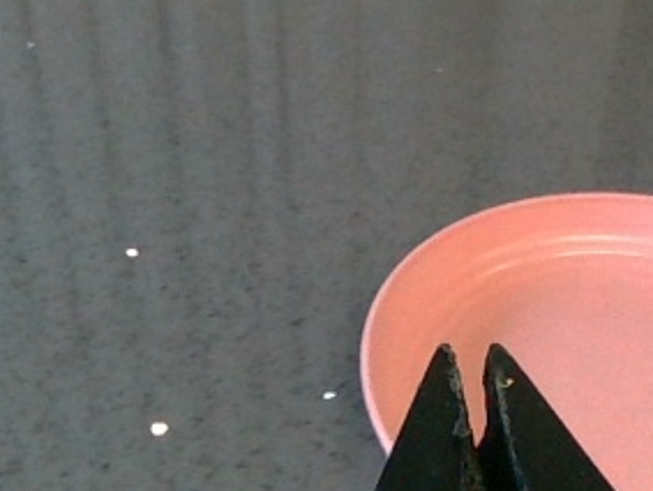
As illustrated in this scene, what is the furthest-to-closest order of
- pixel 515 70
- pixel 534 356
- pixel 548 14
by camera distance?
pixel 548 14
pixel 515 70
pixel 534 356

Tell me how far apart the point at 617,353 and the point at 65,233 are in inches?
9.39

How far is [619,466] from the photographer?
297 mm

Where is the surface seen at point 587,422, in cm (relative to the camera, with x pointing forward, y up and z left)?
(31.2, -5.9, -8.8)

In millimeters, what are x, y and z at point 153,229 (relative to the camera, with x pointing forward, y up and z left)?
(415, 8, 77)

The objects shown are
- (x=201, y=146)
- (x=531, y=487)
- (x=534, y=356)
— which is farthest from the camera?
(x=201, y=146)

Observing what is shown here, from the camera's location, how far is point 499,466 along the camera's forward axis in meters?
0.080

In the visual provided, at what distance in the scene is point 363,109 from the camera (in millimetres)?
507

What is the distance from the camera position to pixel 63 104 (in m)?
0.514

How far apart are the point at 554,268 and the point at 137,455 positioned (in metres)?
0.176

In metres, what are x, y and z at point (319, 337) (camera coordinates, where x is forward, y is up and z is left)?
(0.354, -0.034, 0.002)

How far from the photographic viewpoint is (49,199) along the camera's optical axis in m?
0.436

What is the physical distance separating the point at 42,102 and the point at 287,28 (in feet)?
0.553

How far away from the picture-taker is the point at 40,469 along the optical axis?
0.306 metres

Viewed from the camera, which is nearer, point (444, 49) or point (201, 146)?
point (201, 146)

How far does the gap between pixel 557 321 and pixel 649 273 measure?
50mm

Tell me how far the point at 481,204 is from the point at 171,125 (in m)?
0.174

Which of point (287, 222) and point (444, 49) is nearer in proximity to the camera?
point (287, 222)

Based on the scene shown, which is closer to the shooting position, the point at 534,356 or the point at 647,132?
the point at 534,356

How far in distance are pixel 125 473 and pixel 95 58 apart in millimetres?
332

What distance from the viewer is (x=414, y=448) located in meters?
0.081

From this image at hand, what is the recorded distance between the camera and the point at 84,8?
2.079 feet

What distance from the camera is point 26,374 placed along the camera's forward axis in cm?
34.2
